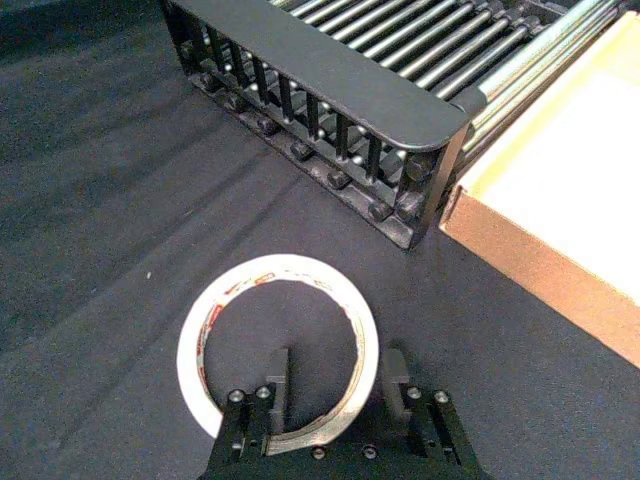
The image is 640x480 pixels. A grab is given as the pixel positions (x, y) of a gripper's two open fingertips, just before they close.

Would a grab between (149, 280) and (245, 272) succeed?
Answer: No

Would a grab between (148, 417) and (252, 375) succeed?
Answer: Yes

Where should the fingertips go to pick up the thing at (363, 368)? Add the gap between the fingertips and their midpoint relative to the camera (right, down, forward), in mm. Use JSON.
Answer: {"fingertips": [[328, 343], [401, 348]], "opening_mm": 35, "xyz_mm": [20, 47, 186]}

